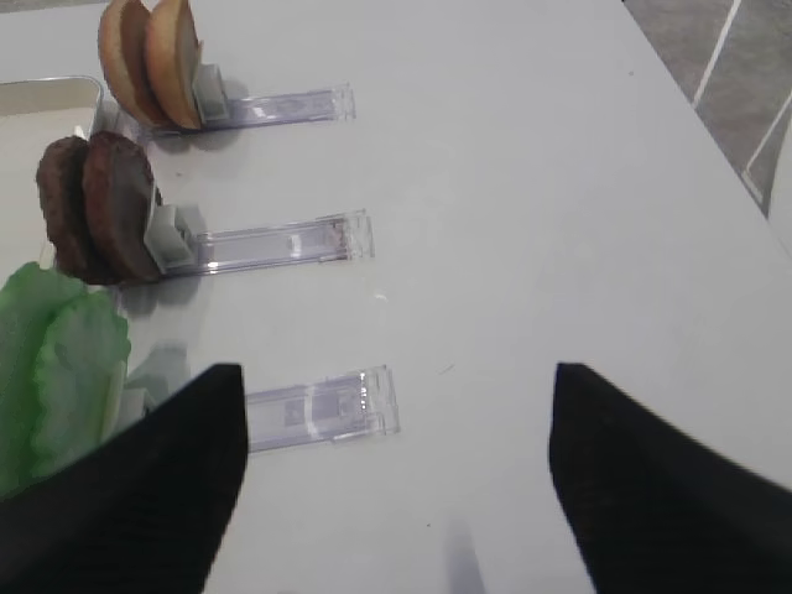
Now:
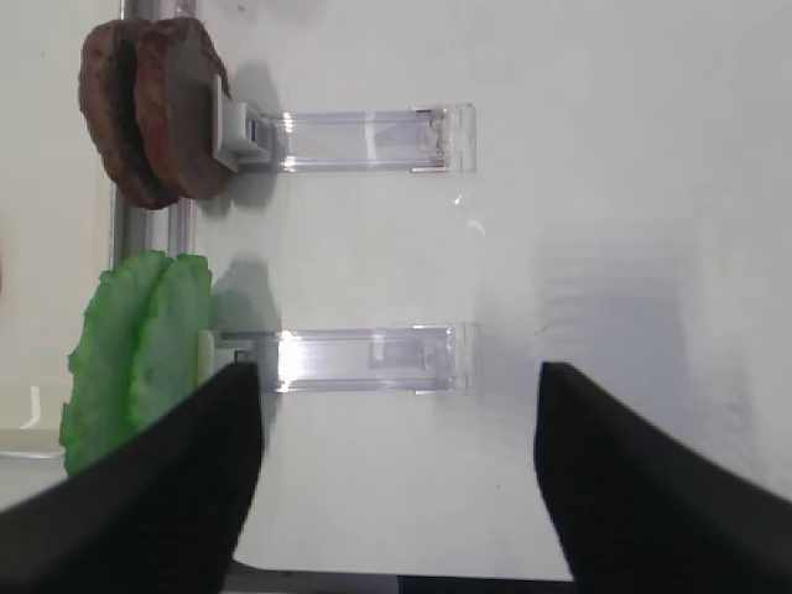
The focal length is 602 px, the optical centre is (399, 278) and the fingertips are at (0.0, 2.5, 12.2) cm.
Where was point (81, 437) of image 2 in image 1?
out of view
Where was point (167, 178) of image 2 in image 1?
[101, 232]
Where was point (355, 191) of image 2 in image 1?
[270, 281]
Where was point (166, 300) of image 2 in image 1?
[85, 309]
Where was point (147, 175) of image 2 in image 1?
[84, 234]
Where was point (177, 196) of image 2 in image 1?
[108, 271]
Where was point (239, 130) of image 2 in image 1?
[169, 221]
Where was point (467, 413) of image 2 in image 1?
[386, 455]
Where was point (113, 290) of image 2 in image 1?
[33, 277]
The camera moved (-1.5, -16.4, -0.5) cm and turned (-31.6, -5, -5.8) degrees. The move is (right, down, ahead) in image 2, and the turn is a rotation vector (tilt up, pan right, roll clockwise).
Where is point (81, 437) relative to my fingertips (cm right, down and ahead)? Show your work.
In image 1: out of view, so can't triangulate
Depth ≈ 22.2 cm
Right of the camera = (x - centre x) · depth / focal length = (81 - 399) · 22.2 / 602 = -11.7 cm
Down from the camera = (y - centre y) · depth / focal length = (437 - 278) · 22.2 / 602 = 5.9 cm
From the fingertips = (right, down, depth) - fingertips = (-11.7, 5.9, 22.2) - (0.0, 2.5, 12.2) = (-11.7, 3.4, 10.0) cm
If I closed now, would that point be between the fingertips? no
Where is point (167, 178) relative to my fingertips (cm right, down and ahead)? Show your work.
In image 1: (101, 232)
Lens distortion: small
Without the rotation = (101, 232) rotated by (31.6, 5, 5.8) degrees = (129, -185)
Shift in y = -185 - 178 = -363 px
Pixels from centre = -185 - 278 = -463 px
Depth = (focal length · move down - pixels from centre · move ahead) / shift = (602 · (-16.4) - (-463) · (-0.5)) / (-363) = (-9872.8 - 231.5) / (-363) = -10104.3 / (-363) = 27.8 cm
Right of the camera ≈ -10.6 cm
Down from the camera ≈ -4.5 cm
From the fingertips = (right, down, depth) - fingertips = (-10.6, -4.5, 27.8) - (0.0, 2.5, 12.2) = (-10.6, -7.0, 15.6) cm
If I closed now, would that point be between the fingertips? no
